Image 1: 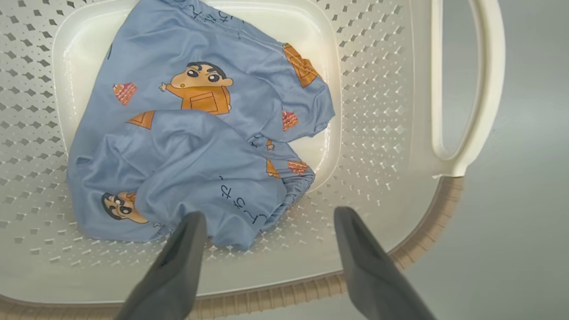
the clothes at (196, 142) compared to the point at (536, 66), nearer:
the clothes at (196, 142)
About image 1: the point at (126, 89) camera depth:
0.266 m
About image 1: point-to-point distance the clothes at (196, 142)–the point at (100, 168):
0.074 m
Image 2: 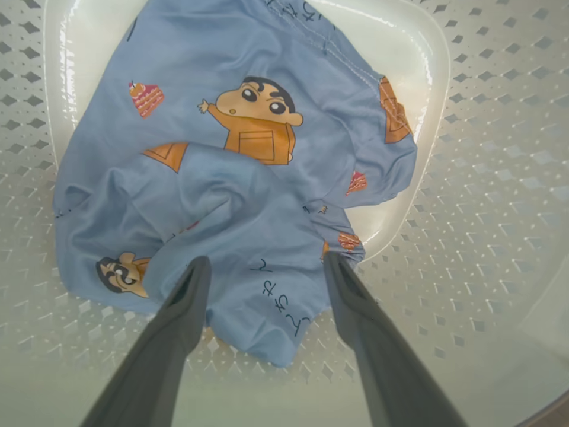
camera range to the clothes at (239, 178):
0.159 m
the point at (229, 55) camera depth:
0.169 m
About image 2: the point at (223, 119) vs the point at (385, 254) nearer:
the point at (223, 119)
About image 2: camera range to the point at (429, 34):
0.181 m
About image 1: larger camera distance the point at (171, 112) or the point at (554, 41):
the point at (554, 41)
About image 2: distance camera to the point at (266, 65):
0.173 m
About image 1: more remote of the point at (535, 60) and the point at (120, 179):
the point at (535, 60)
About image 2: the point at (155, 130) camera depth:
0.168 m
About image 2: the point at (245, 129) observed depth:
0.173 m
